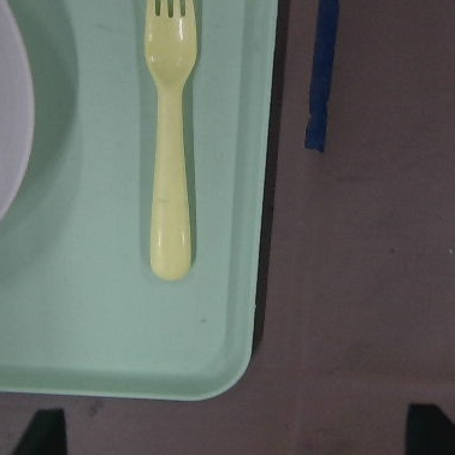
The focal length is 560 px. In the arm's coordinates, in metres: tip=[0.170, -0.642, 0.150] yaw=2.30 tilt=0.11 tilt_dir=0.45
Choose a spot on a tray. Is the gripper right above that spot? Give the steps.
Tray: at (57, 307)
Where the gripper would land: (222, 268)
Offset right in the image: about -0.094 m
Offset up in the image: about -0.022 m
Image right, in the arm's axes = (cos(yaw), sin(yaw)) = (cos(2.30), sin(2.30)) = (-0.666, 0.746)
Image up, in the arm's axes = (-sin(yaw), cos(yaw)) = (-0.746, -0.666)
Move = offset right * image right + offset up * image up = -0.094 * (-0.666, 0.746) + (-0.022) * (-0.746, -0.666) = (0.079, -0.055) m
Target = tip + move = (0.170, -0.642) + (0.079, -0.055) = (0.249, -0.697) m
Length of the move = sqrt(0.079^2 + (-0.055)^2) = 0.096 m
Lined up (within 0.02 m)? 0.096 >= 0.02, so no
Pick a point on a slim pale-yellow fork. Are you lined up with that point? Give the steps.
Slim pale-yellow fork: at (171, 30)
Where the gripper would land: (222, 268)
Offset right in the image: about -0.024 m
Offset up in the image: about 0.123 m
Image right, in the arm's axes = (cos(yaw), sin(yaw)) = (cos(2.30), sin(2.30)) = (-0.666, 0.746)
Image up, in the arm's axes = (-sin(yaw), cos(yaw)) = (-0.746, -0.666)
Move = offset right * image right + offset up * image up = -0.024 * (-0.666, 0.746) + 0.123 * (-0.746, -0.666) = (-0.076, -0.100) m
Target = tip + move = (0.170, -0.642) + (-0.076, -0.100) = (0.094, -0.742) m
Length of the move = sqrt((-0.076)^2 + (-0.100)^2) = 0.126 m
Lined up (within 0.02 m)? 0.126 >= 0.02, so no
